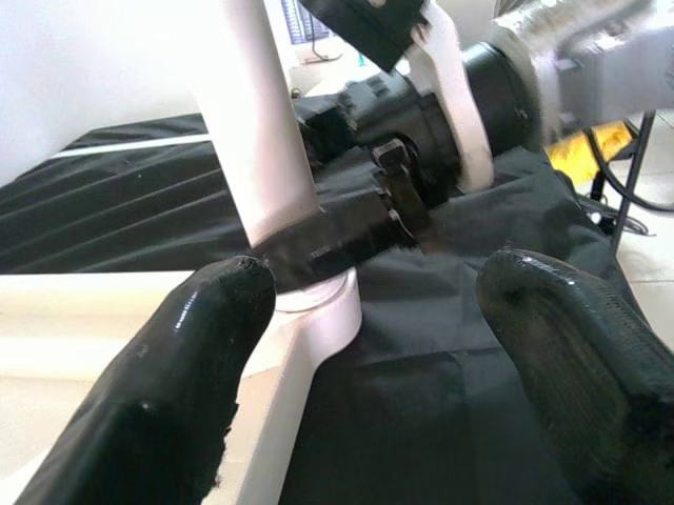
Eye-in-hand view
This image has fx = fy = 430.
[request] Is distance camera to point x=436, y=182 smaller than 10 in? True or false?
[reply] True
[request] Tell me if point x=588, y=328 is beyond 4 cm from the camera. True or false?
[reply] True
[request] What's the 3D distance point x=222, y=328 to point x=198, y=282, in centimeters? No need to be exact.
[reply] 1 cm
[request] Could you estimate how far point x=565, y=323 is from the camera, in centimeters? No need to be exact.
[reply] 7 cm
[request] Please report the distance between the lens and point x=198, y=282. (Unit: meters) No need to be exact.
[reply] 0.08 m
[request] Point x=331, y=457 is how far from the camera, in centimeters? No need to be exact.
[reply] 24 cm
